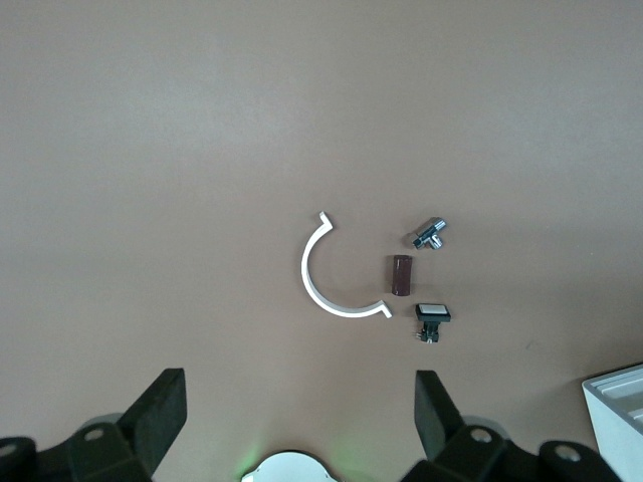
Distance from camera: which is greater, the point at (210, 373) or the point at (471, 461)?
The point at (210, 373), I'd say.

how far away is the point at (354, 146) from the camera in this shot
About 23.4 inches from the camera.

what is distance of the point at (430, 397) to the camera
It's roughly 5.0 inches from the lens.

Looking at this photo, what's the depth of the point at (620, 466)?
It's 24.1 inches away.

